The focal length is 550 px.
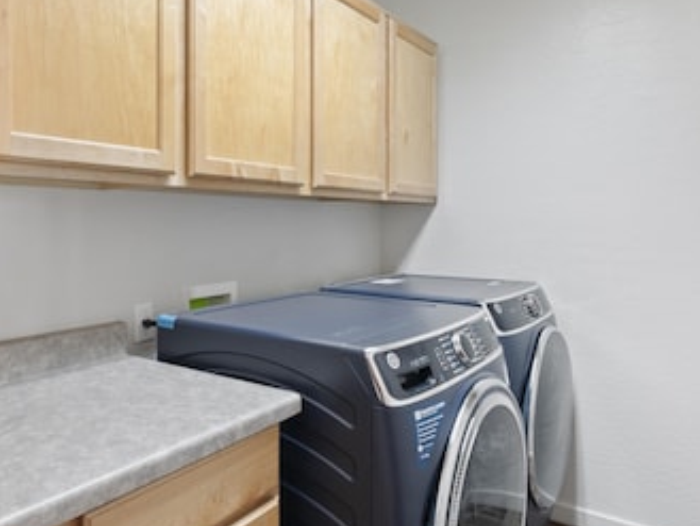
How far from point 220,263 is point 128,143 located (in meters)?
0.82

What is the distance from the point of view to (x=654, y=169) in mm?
2248

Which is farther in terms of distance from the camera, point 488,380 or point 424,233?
point 424,233

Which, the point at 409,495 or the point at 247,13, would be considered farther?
the point at 247,13

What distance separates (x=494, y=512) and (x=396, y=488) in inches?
19.6

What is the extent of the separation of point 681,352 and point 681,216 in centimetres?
52

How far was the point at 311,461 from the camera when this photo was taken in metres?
1.25

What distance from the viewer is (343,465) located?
47.5 inches

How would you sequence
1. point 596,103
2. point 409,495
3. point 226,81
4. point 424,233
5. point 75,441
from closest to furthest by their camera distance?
point 75,441 < point 409,495 < point 226,81 < point 596,103 < point 424,233

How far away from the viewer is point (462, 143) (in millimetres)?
2639

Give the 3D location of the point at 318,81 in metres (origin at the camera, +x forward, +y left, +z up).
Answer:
(1.79, 0.11, 0.60)

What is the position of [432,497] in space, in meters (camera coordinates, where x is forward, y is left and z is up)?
(1.24, -0.17, -0.49)

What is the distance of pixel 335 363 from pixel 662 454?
5.67 ft

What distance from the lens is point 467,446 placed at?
132cm

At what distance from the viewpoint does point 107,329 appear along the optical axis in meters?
1.52

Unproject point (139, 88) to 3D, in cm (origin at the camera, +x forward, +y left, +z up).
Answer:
(119, 48, 40)

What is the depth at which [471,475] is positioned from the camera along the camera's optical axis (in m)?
1.36

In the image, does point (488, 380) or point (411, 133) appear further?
point (411, 133)

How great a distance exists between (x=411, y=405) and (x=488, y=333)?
50cm

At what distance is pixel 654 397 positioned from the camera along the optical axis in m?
2.31

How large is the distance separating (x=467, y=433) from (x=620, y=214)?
1.42 metres

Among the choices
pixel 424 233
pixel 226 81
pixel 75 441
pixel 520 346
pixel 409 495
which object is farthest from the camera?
pixel 424 233

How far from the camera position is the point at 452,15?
8.58ft
